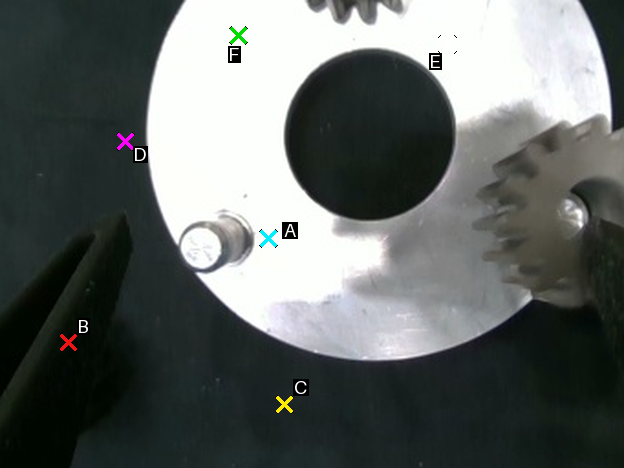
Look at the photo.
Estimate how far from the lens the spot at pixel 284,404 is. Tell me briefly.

19.6 centimeters or so.

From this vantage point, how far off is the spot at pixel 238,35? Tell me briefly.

Estimated at 18.1 centimeters.

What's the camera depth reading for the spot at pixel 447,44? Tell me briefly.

17.4 centimeters, roughly.

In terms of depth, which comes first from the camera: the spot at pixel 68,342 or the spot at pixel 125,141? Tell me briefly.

That would be the spot at pixel 68,342.

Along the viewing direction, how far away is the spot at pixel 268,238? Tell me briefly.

That's 18.6 centimeters.

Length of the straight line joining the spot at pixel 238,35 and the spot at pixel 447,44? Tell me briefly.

About 6.2 centimeters.

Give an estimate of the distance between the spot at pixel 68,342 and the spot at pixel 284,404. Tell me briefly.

approx 11.6 centimeters

